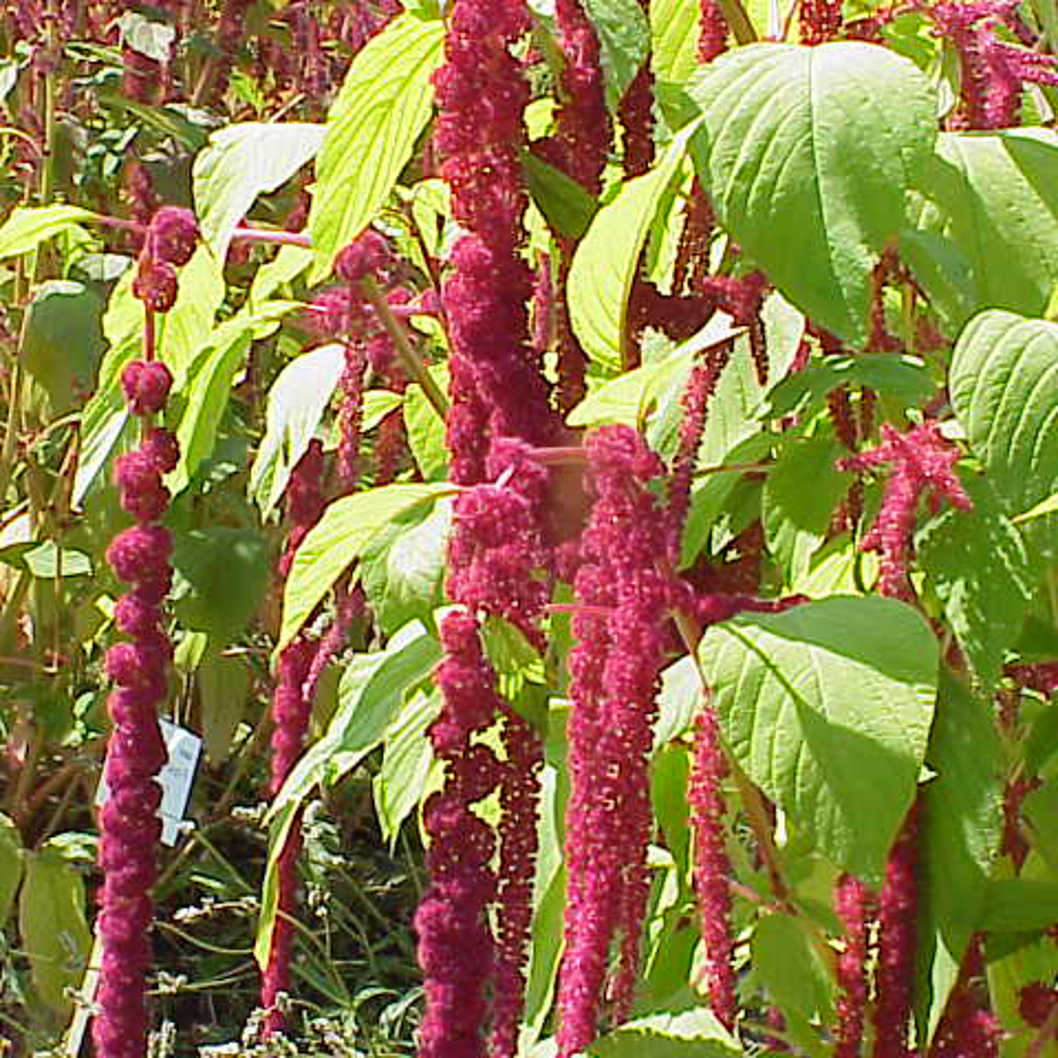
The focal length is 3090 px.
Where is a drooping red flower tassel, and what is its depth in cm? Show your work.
Position in the image: (611, 728)
Opposite edges: (580, 1050), (629, 433)
Size in pixels = sqrt((629 - 580)^2 + (1050 - 433)^2) = 619 px
True size: about 28.8 cm
Distance = focal length * true size / size in pixels = 3090 * 28.8 / 619 = 143.8 cm
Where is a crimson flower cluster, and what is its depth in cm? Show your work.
Position in the image: (904, 494)
Opposite edges: (887, 594), (922, 424)
Size in pixels = sqrt((922 - 887)^2 + (594 - 424)^2) = 174 px
True size: about 8.9 cm
Distance = focal length * true size / size in pixels = 3090 * 8.9 / 174 = 158.1 cm
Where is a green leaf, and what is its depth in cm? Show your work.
Position in the image: (957, 836)
Opposite edges: (931, 1034), (966, 691)
Size in pixels = sqrt((966 - 931)^2 + (1034 - 691)^2) = 345 px
True size: about 18.2 cm
Distance = focal length * true size / size in pixels = 3090 * 18.2 / 345 = 163.0 cm
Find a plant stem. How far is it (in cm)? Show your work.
Position in the image: (404, 347)
Opposite edges: (364, 278), (446, 419)
Size in pixels = sqrt((446 - 364)^2 + (419 - 278)^2) = 163 px
True size: about 10.0 cm
Distance = focal length * true size / size in pixels = 3090 * 10.0 / 163 = 189.6 cm
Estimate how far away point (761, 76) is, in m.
1.589
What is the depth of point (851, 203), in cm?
155.3
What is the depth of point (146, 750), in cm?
184.7
